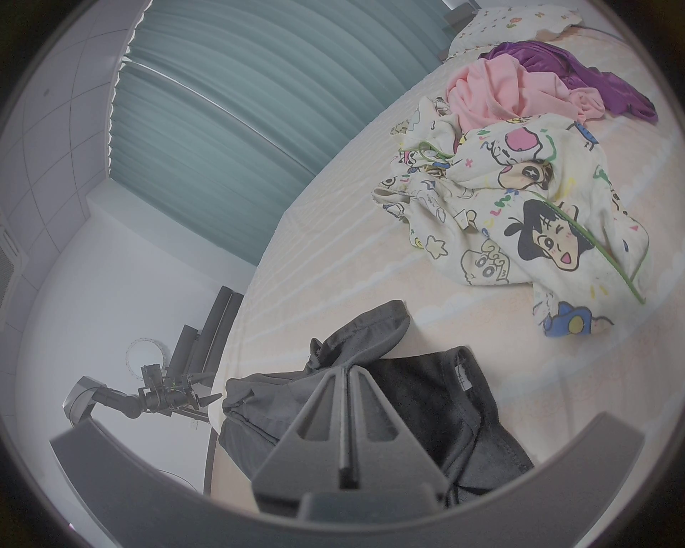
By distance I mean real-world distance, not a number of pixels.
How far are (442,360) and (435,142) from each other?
0.732ft

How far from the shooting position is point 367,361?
0.145 m

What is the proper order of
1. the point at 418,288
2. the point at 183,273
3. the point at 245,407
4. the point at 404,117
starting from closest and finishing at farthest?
1. the point at 418,288
2. the point at 245,407
3. the point at 404,117
4. the point at 183,273

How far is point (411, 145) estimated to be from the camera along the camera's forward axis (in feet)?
0.672

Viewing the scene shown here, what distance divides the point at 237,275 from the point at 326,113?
2133mm

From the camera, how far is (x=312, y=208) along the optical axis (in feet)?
2.366

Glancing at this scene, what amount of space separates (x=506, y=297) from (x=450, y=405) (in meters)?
0.090

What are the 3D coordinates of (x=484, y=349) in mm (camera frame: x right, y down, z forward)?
(106, 55, 111)

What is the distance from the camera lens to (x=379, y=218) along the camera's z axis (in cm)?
30.3

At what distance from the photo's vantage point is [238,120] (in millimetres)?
1093

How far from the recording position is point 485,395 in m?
0.092

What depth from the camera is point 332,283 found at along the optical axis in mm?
317

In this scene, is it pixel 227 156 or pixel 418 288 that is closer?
pixel 418 288

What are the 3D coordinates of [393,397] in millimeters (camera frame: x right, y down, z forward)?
(39, 94, 124)

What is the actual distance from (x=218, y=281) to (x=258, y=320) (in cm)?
199.9

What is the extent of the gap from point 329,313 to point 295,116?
1535 mm

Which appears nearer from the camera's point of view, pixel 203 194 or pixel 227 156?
pixel 227 156

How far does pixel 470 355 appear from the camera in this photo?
11.4 cm

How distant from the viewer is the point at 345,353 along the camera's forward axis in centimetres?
19.2

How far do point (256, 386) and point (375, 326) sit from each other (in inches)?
11.22

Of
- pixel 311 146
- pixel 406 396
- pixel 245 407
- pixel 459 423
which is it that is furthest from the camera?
pixel 311 146

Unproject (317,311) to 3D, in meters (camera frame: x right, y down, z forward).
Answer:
(-0.041, 0.063, 0.310)

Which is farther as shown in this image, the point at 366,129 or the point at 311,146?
the point at 311,146
